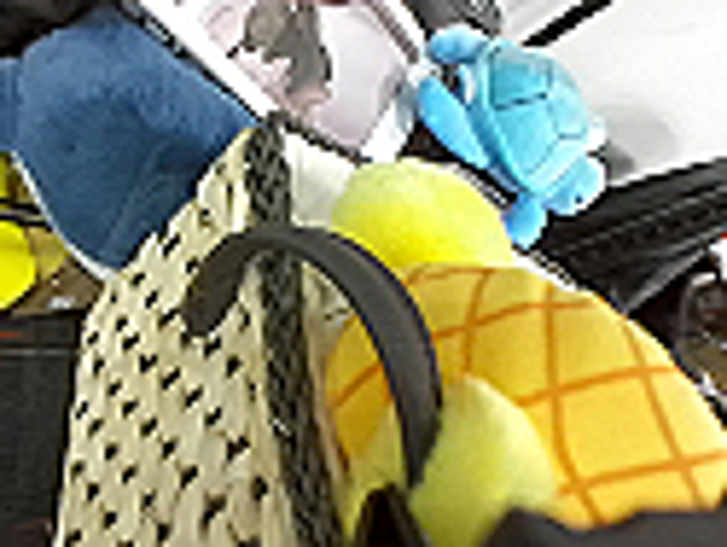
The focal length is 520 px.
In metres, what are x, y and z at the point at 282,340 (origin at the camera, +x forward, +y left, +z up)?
(0.127, 0.020, -0.016)

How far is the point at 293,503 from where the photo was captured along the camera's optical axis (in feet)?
0.354

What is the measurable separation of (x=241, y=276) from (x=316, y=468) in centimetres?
5.0

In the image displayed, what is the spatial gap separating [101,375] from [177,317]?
0.046 metres

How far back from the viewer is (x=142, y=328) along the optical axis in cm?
16.5

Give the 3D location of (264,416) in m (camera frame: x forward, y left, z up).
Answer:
(0.118, 0.023, -0.033)

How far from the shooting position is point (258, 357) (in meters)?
0.124

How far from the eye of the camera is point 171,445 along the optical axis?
0.141 metres

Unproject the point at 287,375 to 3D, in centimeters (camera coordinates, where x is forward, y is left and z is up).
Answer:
(12.3, 1.8, -2.4)

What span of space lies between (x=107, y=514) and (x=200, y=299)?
0.247ft

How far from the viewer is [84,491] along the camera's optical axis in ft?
0.528

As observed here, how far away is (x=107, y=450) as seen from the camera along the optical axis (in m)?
0.160

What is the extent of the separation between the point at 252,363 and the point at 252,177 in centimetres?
5.8

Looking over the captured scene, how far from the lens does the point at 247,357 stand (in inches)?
5.01

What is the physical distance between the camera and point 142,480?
0.142 m

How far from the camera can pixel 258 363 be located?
0.123 metres
